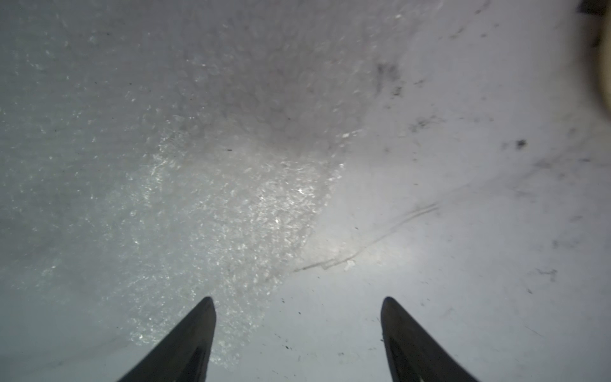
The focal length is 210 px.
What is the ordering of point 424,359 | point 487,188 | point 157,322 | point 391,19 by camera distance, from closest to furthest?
point 424,359
point 391,19
point 487,188
point 157,322

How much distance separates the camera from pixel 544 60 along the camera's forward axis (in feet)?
0.42

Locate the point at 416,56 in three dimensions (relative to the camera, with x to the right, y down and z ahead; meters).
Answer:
(0.069, -0.075, 0.129)

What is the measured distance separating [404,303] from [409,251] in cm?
4.6

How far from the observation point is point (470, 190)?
0.497 feet

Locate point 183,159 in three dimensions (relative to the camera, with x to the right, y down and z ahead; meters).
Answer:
(-0.082, -0.019, 0.148)

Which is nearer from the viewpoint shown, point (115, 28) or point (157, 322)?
point (115, 28)

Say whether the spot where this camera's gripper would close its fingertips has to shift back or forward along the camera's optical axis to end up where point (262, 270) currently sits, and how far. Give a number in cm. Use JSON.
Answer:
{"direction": "forward", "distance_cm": 7.7}

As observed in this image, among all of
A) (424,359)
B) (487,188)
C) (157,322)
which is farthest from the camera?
(157,322)

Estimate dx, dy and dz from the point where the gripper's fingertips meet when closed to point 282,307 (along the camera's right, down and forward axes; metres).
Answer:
(-0.017, 0.044, 0.086)

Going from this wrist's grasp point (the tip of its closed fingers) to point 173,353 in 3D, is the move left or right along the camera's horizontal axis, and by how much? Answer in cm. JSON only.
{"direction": "left", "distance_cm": 3.9}

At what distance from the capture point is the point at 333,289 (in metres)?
0.18

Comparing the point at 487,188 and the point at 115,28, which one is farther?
the point at 487,188

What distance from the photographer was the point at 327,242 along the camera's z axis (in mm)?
164

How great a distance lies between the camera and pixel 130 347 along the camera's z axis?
0.643 feet

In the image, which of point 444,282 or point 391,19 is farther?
point 444,282

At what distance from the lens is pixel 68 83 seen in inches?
5.34

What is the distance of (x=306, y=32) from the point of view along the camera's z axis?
0.413 feet

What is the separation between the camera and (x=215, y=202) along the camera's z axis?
156mm

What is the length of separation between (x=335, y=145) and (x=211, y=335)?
11.8 cm

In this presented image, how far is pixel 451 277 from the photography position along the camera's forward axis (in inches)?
6.72

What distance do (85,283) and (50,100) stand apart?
13.5 cm

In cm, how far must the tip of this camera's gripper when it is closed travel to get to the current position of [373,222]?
8.7

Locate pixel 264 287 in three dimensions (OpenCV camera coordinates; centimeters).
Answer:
(-3.1, 7.7, 17.6)

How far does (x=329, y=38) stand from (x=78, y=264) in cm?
24.7

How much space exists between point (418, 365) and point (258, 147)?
12.9 centimetres

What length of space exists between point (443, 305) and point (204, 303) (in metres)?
0.19
